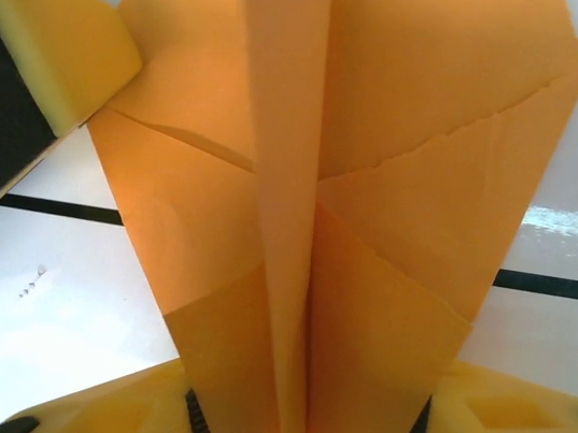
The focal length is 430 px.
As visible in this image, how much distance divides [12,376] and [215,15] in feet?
0.388

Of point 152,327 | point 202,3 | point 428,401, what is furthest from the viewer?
point 152,327

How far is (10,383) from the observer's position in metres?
0.127

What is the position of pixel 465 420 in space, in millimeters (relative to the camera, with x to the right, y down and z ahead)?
(26, 30, 61)

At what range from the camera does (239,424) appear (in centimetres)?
6.9

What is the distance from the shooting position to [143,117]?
96 mm

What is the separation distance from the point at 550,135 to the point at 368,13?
0.044 metres

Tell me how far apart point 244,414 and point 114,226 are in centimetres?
6.6

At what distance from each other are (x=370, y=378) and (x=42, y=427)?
5.0 cm

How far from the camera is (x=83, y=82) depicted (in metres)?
0.079

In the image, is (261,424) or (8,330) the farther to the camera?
(8,330)

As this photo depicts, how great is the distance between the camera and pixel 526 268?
90mm

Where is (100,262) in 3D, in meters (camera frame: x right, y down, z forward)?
(-0.051, 0.012, 0.116)

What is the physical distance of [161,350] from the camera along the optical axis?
4.46 inches

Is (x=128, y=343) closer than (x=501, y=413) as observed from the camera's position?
No

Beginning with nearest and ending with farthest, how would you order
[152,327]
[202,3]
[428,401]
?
1. [428,401]
2. [202,3]
3. [152,327]

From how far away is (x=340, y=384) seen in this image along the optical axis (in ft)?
0.229

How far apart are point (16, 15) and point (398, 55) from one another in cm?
6.8

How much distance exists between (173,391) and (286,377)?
20mm

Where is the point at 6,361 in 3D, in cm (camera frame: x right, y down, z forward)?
(-8.4, 4.3, 12.7)

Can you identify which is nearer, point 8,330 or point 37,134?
point 37,134

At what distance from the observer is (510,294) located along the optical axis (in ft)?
0.298

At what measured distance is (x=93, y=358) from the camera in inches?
4.69
